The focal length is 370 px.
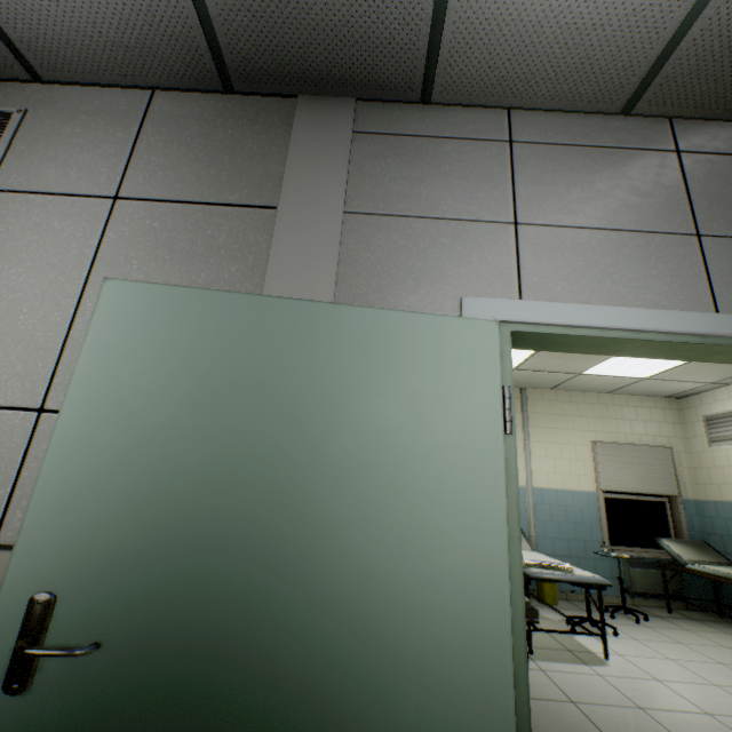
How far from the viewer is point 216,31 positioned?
5.34 ft

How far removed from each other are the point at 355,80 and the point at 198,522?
203cm

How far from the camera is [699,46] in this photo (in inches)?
61.0

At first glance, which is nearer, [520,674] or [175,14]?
[520,674]

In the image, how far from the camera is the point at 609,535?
596 centimetres

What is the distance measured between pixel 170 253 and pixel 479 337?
53.7 inches

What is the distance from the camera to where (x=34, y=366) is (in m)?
1.45

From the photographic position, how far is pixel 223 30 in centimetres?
162

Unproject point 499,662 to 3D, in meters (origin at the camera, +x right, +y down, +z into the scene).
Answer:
(0.38, 0.85, 1.05)

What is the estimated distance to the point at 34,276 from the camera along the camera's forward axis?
1.57m

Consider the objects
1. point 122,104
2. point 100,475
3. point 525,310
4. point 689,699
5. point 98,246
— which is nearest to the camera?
point 100,475

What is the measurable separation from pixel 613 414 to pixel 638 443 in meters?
0.60

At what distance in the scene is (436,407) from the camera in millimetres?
1266

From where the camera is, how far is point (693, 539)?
5.83m

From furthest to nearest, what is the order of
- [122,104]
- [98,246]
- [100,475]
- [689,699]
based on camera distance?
[689,699], [122,104], [98,246], [100,475]

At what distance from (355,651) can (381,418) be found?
0.66 meters

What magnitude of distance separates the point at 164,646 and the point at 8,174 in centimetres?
217

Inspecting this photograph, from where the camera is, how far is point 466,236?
164cm

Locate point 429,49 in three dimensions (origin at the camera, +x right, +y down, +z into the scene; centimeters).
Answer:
(29, -142, 165)

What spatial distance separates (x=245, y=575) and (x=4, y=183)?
2107 mm

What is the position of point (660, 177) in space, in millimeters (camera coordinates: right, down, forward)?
(1403, -896, 1743)

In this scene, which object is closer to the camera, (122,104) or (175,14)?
(175,14)

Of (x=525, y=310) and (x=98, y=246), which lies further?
(x=98, y=246)
